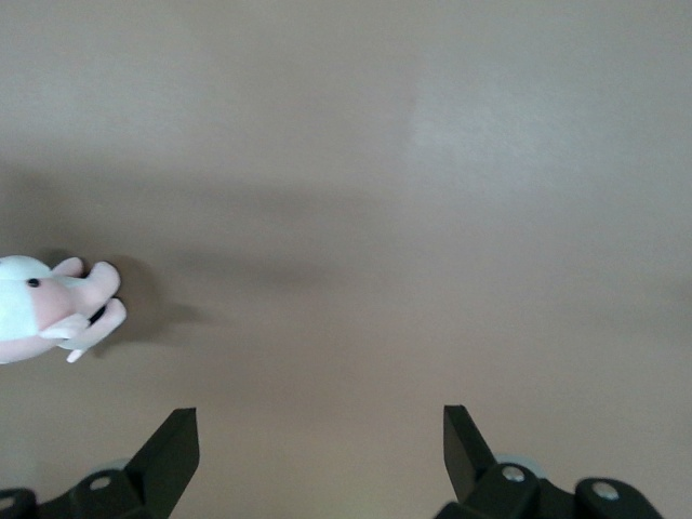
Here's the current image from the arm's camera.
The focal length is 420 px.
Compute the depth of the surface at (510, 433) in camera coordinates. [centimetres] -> 57.2 centimetres.
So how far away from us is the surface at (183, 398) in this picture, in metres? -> Somewhere near 0.605 metres.
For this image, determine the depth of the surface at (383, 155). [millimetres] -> The surface at (383, 155) sits about 503 millimetres away.
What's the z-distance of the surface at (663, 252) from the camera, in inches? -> About 19.6 inches from the camera.
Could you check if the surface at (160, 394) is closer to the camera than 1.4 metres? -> Yes.
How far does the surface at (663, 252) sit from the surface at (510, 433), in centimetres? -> My estimate is 30.1 centimetres.
